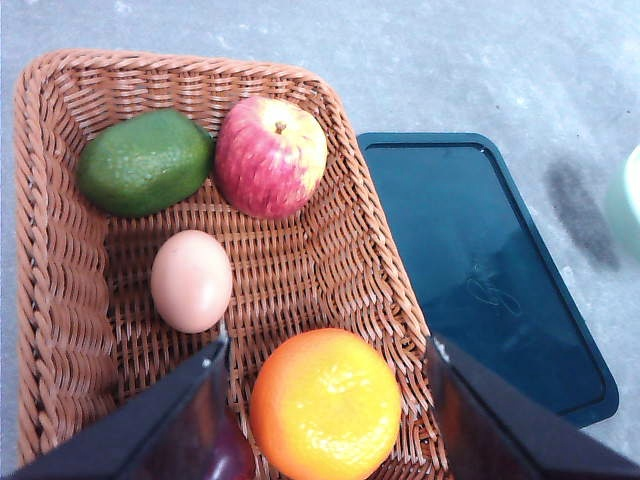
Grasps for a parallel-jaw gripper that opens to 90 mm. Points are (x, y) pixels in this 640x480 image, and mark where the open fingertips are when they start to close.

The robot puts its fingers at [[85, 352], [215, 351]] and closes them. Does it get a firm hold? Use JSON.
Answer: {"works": false, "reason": "slips"}

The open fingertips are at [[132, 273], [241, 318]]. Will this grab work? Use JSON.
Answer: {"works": true}

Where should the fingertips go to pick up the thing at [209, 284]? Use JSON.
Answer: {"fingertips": [[129, 293], [244, 289]]}

